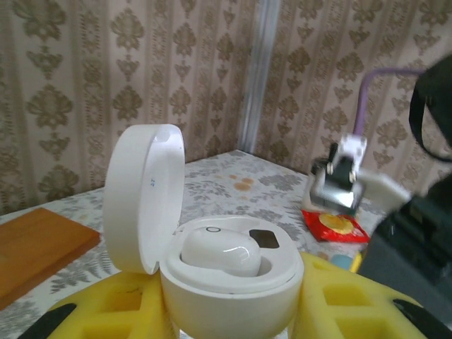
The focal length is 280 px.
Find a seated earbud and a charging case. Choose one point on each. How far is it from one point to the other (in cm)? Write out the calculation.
Seated earbud: at (231, 252), depth ≈ 6.7 cm
Charging case: at (210, 303), depth ≈ 5.9 cm
Gap across the image ≈ 0.9 cm
Depth gap = 6.7 - 5.9 = 0.8 cm
Total distance = √(gap across the image² + depth gap²) = √(0.9² + 0.8²) = 1.2 cm
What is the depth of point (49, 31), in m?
0.409
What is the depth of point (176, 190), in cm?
10.6
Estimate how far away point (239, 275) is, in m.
0.066
